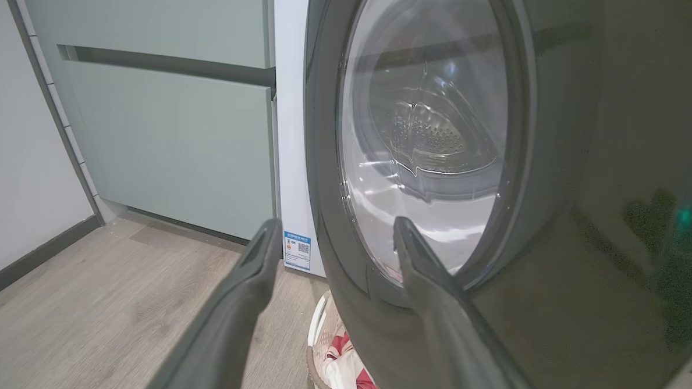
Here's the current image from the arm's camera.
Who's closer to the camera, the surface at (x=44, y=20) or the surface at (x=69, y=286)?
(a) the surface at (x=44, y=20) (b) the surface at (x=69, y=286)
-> a
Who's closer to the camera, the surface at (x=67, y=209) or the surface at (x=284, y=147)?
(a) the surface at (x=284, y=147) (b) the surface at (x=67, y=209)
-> a
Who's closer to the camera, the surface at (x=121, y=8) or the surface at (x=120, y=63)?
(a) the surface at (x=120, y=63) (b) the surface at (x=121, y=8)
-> b
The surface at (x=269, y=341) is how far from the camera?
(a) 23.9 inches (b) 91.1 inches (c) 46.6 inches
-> a
